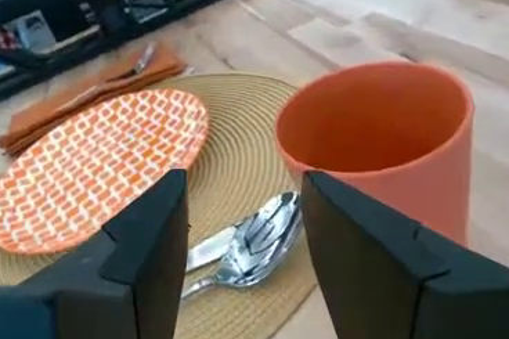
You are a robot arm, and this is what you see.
Would a 9 centimetres advance of the TCP along its approach vector fall short of the cup located at (393, 176)? no
Before grasping the cup located at (393, 176), does the gripper need to go left? no
